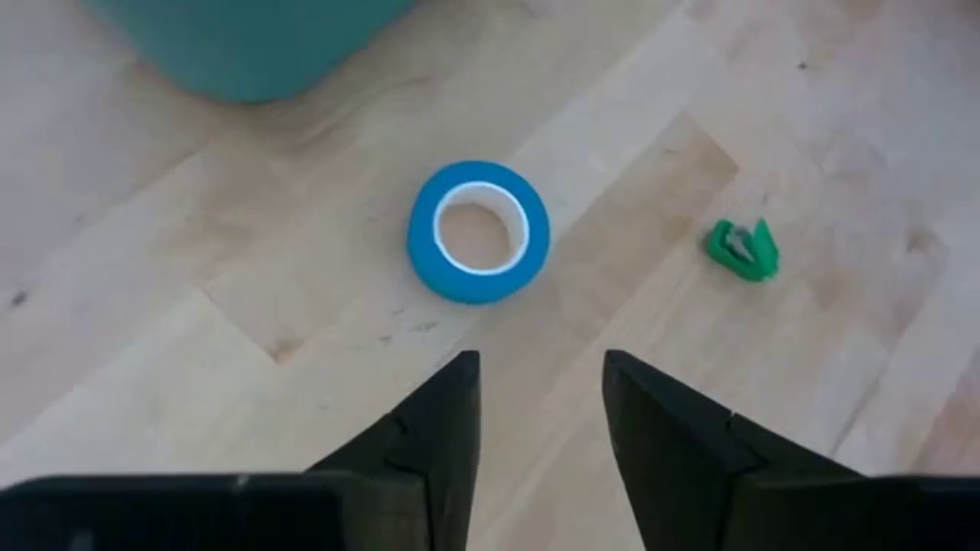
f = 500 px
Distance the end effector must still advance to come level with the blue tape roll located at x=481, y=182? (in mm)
125 millimetres or so.
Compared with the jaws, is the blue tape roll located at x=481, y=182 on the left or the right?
Looks like left.
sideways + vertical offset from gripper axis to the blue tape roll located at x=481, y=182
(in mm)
Move the gripper 16 millimetres to the left and 21 millimetres up.
